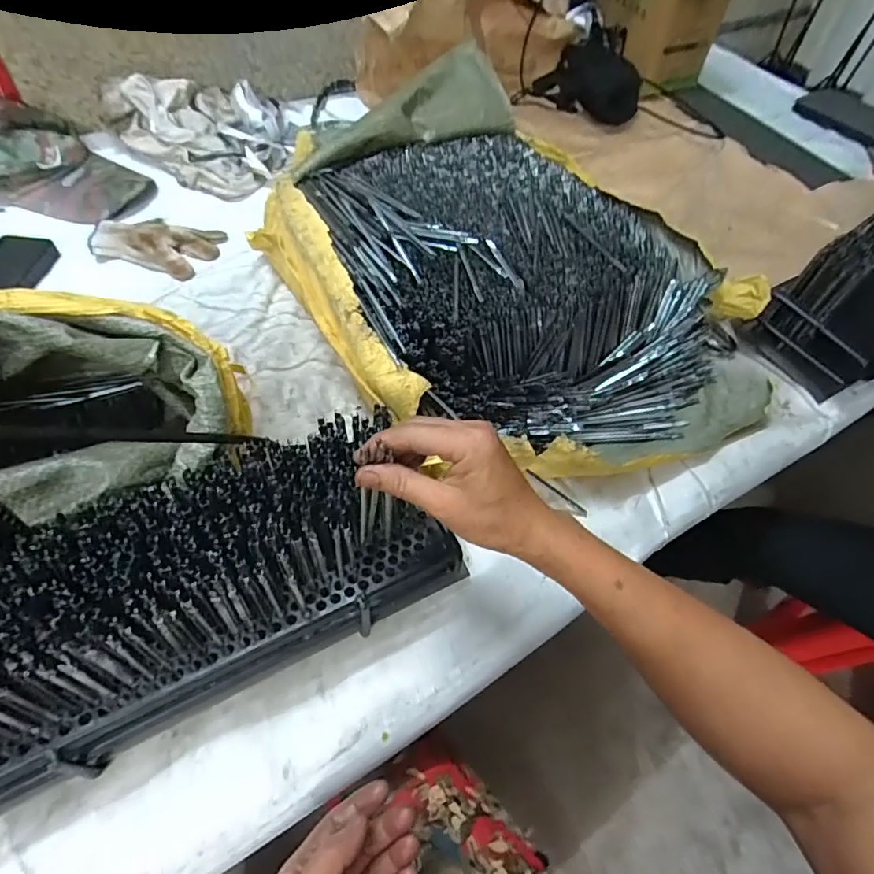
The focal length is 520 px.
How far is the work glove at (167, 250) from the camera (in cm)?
74.5
